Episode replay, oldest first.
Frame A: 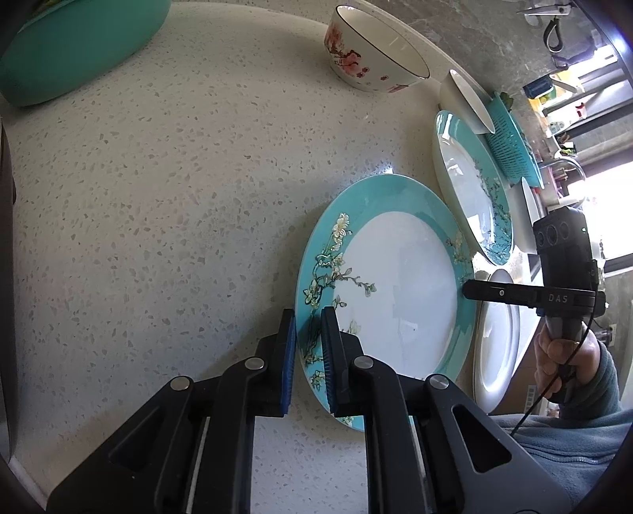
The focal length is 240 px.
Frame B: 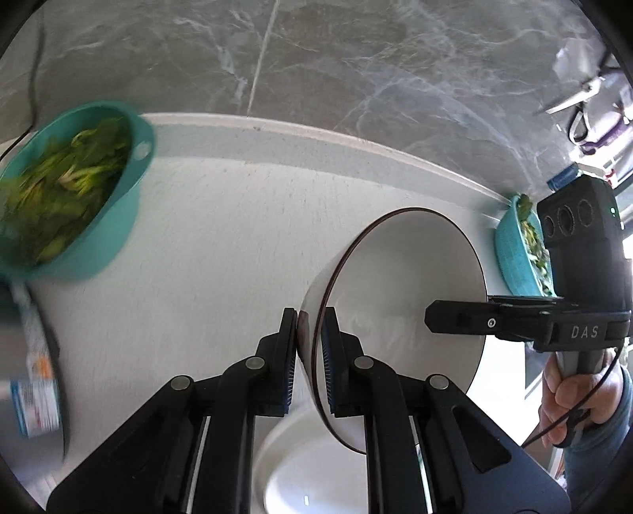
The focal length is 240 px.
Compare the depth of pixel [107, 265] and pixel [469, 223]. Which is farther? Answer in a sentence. That's pixel [469, 223].
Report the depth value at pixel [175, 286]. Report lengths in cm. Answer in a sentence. I'd estimate 23.6 centimetres.
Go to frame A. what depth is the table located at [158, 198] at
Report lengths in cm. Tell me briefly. 10.8 centimetres or so.
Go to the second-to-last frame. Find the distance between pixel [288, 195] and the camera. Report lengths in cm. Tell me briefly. 14.4 centimetres or so.
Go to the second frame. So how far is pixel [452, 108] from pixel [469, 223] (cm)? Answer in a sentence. My estimate is 30.5 centimetres.
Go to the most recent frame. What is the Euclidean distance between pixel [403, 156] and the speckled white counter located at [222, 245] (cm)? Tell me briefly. Straight line: 27.1 centimetres.
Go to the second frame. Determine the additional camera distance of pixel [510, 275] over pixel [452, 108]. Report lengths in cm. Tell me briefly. 15.5 centimetres more distance.
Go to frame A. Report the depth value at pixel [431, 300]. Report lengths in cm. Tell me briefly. Roughly 17.6 centimetres.
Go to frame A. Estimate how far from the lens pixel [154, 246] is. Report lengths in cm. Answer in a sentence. Its depth is about 10.4 centimetres.
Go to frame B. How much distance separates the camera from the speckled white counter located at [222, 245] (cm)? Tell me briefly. About 26.9 centimetres.
